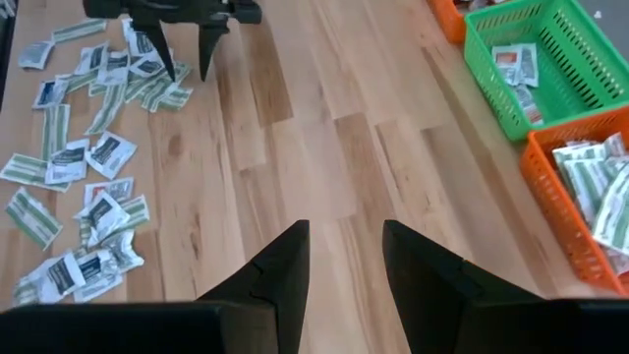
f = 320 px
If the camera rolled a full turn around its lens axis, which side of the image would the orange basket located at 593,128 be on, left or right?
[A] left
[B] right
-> [B]
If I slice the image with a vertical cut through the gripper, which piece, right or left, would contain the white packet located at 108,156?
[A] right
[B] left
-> [B]
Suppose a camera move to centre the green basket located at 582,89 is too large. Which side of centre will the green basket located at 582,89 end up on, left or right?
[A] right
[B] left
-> [B]
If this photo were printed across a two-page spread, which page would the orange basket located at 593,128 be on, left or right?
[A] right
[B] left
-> [A]
